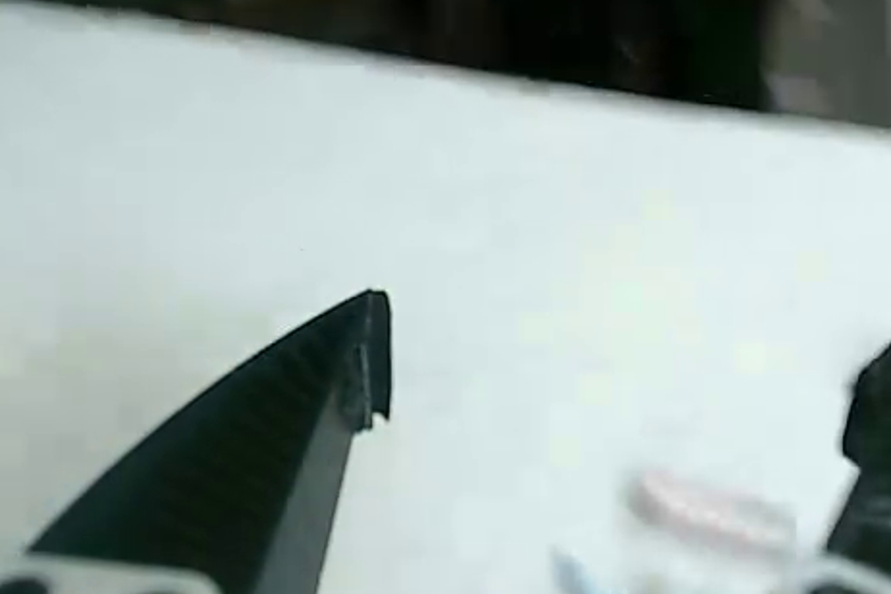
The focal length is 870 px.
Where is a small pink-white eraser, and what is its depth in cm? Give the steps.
Position in the image: (681, 506)
Edge pixels: (707, 540), (721, 490)
Size in pixels = √((721 - 707)² + (540 - 490)²) = 52 px
Real size ≈ 1.9 cm
Depth = focal length × real size / size in pixels = 870 × 1.9 / 52 = 31.8 cm
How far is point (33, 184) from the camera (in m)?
0.454
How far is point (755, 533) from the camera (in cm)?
31.9
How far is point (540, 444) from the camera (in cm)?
34.4
